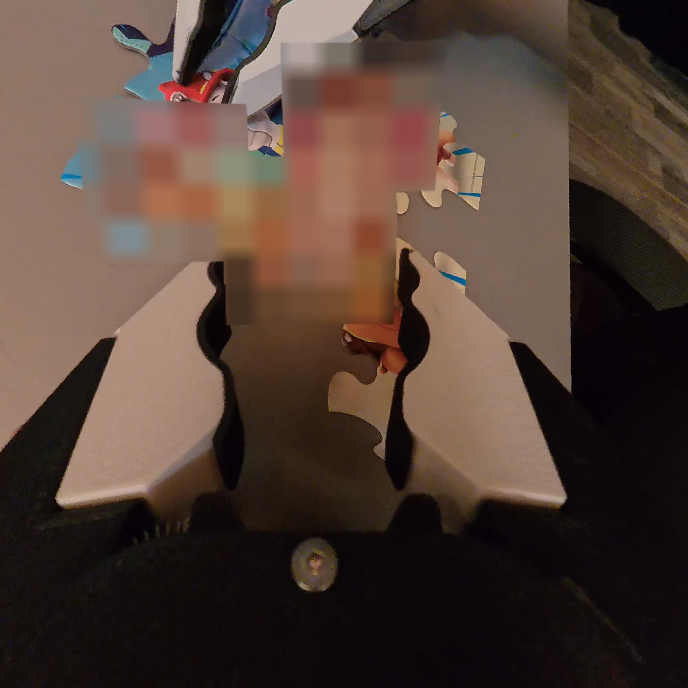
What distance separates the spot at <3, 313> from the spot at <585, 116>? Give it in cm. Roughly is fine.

About 225cm.

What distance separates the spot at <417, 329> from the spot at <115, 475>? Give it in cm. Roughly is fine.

About 7cm.

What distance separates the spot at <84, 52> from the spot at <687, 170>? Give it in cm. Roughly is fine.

About 287cm.

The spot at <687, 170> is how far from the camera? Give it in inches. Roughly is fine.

It's about 83in away.

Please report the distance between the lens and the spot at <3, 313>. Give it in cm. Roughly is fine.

Close to 11cm.

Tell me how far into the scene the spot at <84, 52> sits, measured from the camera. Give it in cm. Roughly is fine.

Maybe 13cm.

